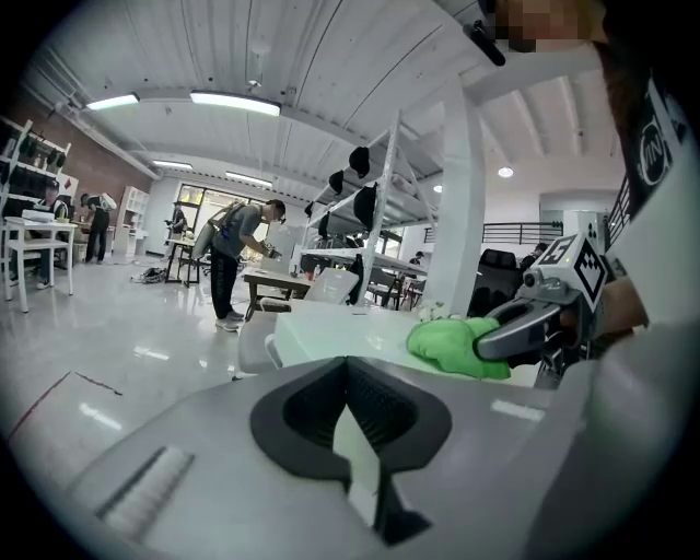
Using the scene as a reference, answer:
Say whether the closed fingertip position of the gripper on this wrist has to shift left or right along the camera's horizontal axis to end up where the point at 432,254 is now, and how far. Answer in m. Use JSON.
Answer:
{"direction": "right", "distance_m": 0.554}

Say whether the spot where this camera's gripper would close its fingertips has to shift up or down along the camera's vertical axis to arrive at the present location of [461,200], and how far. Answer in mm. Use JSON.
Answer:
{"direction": "up", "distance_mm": 523}

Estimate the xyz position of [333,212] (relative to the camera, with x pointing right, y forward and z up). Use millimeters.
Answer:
(-123, 1603, 653)

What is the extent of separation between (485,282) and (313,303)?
1.67m

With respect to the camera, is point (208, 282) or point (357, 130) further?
point (208, 282)

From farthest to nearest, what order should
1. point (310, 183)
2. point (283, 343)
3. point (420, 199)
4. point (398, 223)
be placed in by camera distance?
point (310, 183), point (398, 223), point (420, 199), point (283, 343)

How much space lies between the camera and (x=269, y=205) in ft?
5.17

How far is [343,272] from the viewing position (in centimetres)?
95.8

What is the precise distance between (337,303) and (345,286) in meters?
0.11

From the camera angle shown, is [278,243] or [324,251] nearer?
[324,251]

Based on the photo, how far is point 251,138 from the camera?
2310mm

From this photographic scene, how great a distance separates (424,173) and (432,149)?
280 mm

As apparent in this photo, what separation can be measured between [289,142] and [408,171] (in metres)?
2.81

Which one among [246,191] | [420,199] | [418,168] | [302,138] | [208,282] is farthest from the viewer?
[246,191]

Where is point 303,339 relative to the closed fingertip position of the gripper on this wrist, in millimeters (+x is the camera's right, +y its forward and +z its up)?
(-58, 77, -22)

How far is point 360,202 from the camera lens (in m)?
0.82

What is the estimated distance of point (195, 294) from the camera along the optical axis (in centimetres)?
213.1

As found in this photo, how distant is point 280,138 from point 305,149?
1.685 ft

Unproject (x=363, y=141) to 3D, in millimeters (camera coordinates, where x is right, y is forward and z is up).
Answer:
(287, 2129, 2107)

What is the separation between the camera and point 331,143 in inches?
94.72

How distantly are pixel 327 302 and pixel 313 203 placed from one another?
203.4 centimetres

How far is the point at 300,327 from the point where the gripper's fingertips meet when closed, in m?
0.13

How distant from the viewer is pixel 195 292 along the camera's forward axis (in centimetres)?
220.7

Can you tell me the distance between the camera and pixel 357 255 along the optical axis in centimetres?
88.4

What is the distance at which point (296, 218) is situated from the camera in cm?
503.8

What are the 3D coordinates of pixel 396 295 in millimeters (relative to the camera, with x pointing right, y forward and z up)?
(609, 1904, -223)

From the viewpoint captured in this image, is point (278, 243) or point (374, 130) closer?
point (374, 130)
